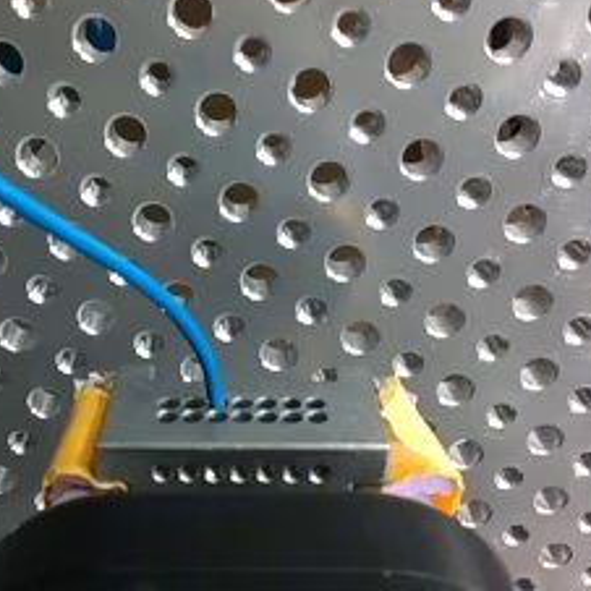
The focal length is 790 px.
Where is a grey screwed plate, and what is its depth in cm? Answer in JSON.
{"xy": [427, 158], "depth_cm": 17.6}
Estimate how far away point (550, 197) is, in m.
0.174
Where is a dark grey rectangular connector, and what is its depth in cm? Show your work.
Position in the image: (296, 438)
Edge pixels: (103, 428), (383, 428)
Span in the image = 383 − 103 = 280 px
Actual span ≈ 4.0 cm
Depth = focal length × actual span ÷ span in the image = 790 × 4.0 ÷ 280 = 11.3 cm
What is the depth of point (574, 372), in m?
0.193
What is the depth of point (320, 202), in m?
0.175
